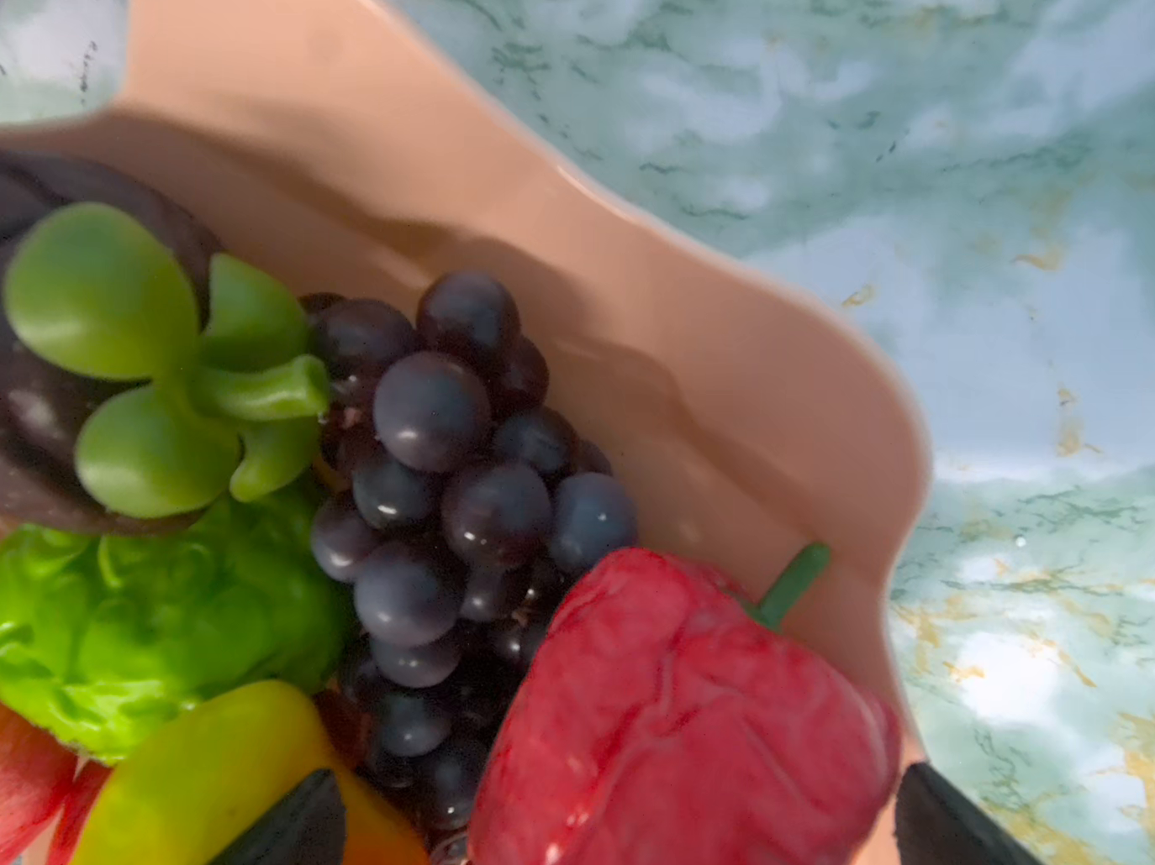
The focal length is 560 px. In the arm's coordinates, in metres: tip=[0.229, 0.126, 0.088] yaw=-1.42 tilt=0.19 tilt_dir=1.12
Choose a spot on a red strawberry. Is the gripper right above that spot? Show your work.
Red strawberry: pixel (674, 727)
Spot straight below the gripper: (610, 796)
Gap right in the picture ≈ 0.010 m
Gap up in the picture ≈ 0.021 m
Picture right, in the arm's axes = (cos(yaw), sin(yaw)) = (cos(-1.42), sin(-1.42)) = (0.150, -0.989)
Picture up, in the arm's axes = (-sin(yaw), cos(yaw)) = (0.989, 0.150)
Move = gap right · picture right + gap up · picture up = 0.010 · (0.150, -0.989) + 0.021 · (0.989, 0.150) = (0.022, -0.007) m
Target = tip + move = (0.229, 0.126) + (0.022, -0.007) = (0.251, 0.119) m
Distance to move = √(0.022² + (-0.007)²) = 0.023 m
Lined up (within 0.02 m)? 0.023 ≥ 0.02, so no
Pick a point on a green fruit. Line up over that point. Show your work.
Green fruit: pixel (131, 615)
Spot straight below the gripper: (610, 796)
Gap right in the picture ≈ -0.090 m
Gap up in the picture ≈ 0.021 m
Picture right, in the arm's axes = (cos(yaw), sin(yaw)) = (cos(-1.42), sin(-1.42)) = (0.150, -0.989)
Picture up, in the arm's axes = (-sin(yaw), cos(yaw)) = (0.989, 0.150)
Move = gap right · picture right + gap up · picture up = -0.090 · (0.150, -0.989) + 0.021 · (0.989, 0.150) = (0.007, 0.092) m
Target = tip + move = (0.229, 0.126) + (0.007, 0.092) = (0.236, 0.218) m
Distance to move = √(0.007² + 0.092²) = 0.092 m
Lined up to begin with (within 0.02 m)? 0.092 ≥ 0.02, so no
